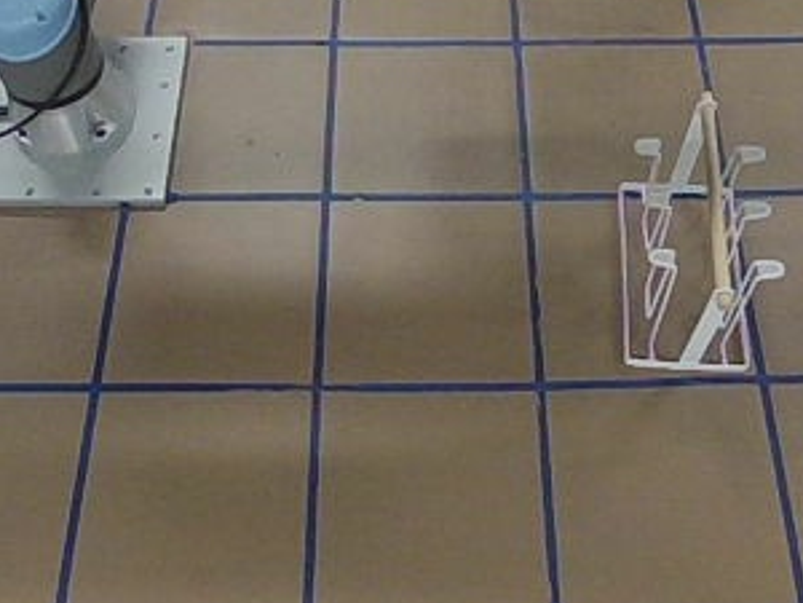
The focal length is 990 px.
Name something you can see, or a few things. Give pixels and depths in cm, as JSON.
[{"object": "white wire cup rack", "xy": [686, 282], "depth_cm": 111.8}]
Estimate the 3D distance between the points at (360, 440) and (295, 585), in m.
0.16
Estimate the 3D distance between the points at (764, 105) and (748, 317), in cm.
30.1
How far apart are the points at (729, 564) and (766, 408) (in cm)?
17.2
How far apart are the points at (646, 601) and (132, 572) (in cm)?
50.1
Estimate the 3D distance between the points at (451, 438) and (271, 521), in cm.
20.1
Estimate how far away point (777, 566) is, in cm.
96.7
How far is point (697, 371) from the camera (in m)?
1.06
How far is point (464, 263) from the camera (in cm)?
113.5
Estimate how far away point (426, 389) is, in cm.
105.8
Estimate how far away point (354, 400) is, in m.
1.05
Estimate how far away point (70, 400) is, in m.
1.06
